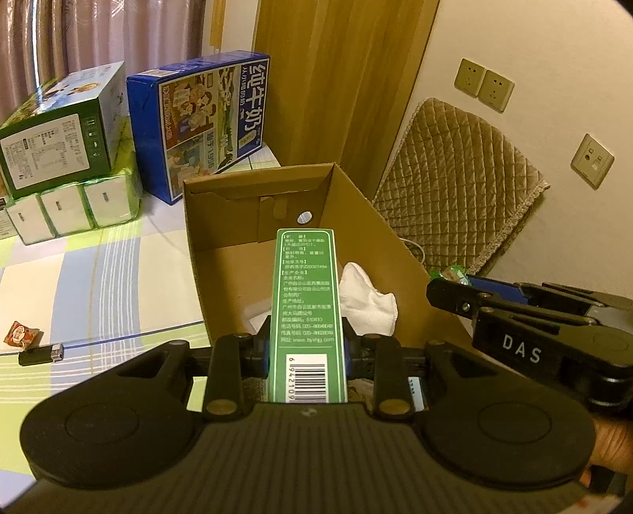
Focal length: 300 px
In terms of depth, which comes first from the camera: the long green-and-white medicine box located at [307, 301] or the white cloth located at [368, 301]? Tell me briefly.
Looks like the long green-and-white medicine box.
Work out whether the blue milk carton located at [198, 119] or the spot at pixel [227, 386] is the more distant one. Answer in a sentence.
I'd go with the blue milk carton located at [198, 119].
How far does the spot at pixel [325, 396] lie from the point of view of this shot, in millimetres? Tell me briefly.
Approximately 98 mm.
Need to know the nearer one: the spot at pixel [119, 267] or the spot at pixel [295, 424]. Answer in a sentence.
The spot at pixel [295, 424] is in front.
